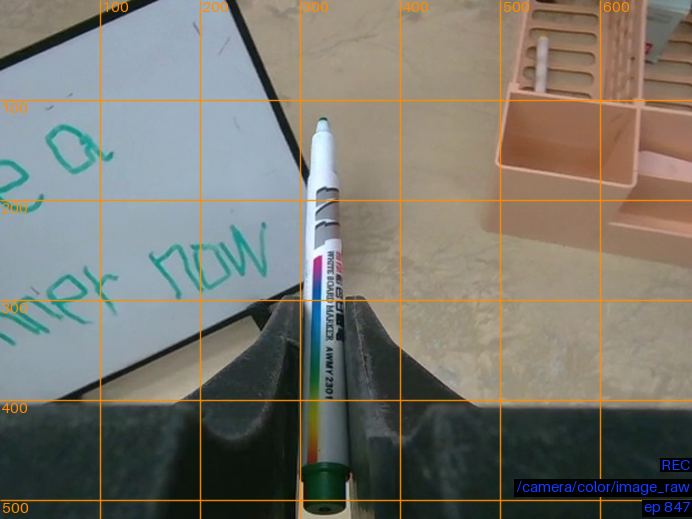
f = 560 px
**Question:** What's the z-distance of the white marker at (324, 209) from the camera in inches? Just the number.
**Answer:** 6

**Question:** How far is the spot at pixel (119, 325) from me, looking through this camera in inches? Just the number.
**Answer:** 15

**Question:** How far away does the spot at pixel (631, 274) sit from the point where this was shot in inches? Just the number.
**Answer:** 16

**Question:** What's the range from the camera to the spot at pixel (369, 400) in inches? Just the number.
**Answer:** 3

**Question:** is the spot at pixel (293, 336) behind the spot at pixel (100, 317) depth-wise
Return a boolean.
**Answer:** False

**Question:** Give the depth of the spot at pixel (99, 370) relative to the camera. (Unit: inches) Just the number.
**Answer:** 15

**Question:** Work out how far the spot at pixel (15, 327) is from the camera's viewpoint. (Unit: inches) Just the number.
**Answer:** 14

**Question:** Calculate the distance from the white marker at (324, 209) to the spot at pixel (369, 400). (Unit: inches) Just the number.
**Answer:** 4

